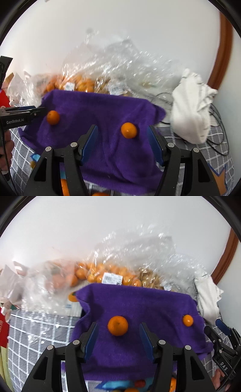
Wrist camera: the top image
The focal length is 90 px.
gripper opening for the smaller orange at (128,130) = 1.4in
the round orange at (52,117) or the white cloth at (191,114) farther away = the round orange
